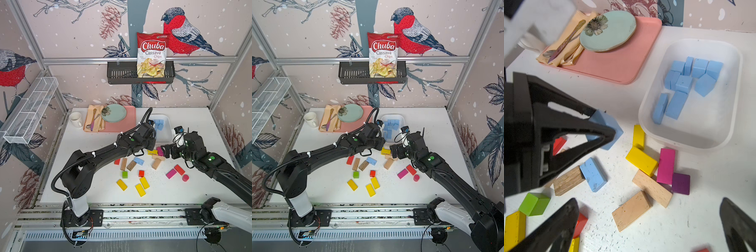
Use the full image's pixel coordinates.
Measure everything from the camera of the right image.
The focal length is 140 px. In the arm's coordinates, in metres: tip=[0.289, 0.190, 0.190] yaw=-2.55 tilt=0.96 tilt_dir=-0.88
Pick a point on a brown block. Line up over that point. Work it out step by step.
Brown block: at (567, 181)
Going straight down, the gripper lands at: (664, 205)
Error right in the image ≈ -0.193 m
Error up in the image ≈ 0.038 m
Image right, in the arm's axes = (cos(yaw), sin(yaw)) = (cos(-2.55), sin(-2.55)) = (-0.830, -0.558)
Image up, in the arm's axes = (-sin(yaw), cos(yaw)) = (0.558, -0.830)
Move = error right × image right + error up × image up = -0.193 × (-0.830, -0.558) + 0.038 × (0.558, -0.830) = (0.181, 0.076) m
Target = tip + move = (0.289, 0.190) + (0.181, 0.076) = (0.470, 0.266) m
Distance to move = √(0.181² + 0.076²) = 0.196 m
Already lined up (within 0.02 m)? 0.196 ≥ 0.02, so no
